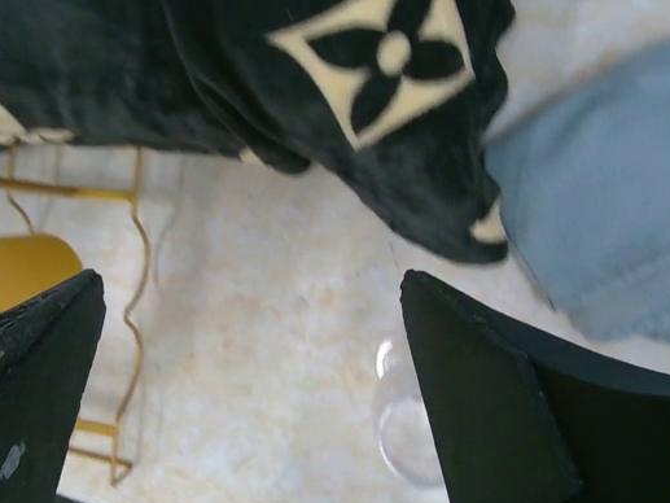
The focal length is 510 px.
Input: Scanning the photo from its right edge to its left, does the centre come before or after the blue cloth located at column 589, row 174?
Output: After
Input: If each half of the frame held a separate inventory, which half's inventory, left or right, would be missing the blue cloth located at column 589, row 174?
Output: Left
